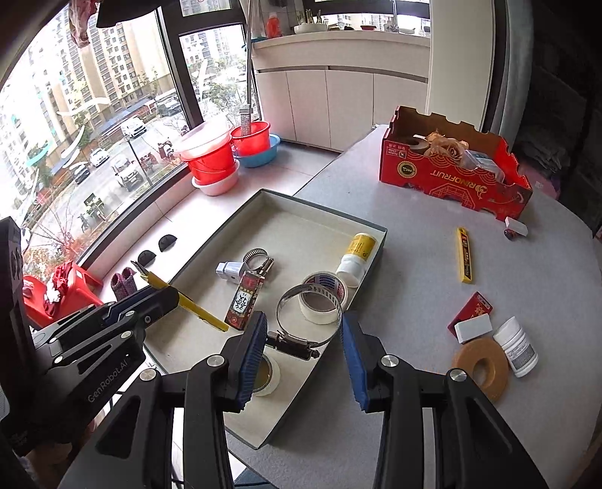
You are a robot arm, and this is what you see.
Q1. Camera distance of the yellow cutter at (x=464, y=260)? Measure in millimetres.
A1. Approx. 267 mm

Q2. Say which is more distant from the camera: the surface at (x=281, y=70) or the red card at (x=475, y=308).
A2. The surface at (x=281, y=70)

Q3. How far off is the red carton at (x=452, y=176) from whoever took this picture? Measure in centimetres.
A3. Approx. 31.3 cm

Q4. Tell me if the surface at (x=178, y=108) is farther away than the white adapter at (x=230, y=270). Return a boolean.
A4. True

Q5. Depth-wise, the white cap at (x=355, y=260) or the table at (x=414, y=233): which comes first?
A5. The white cap

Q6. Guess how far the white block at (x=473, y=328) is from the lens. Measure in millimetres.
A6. Approx. 200 mm

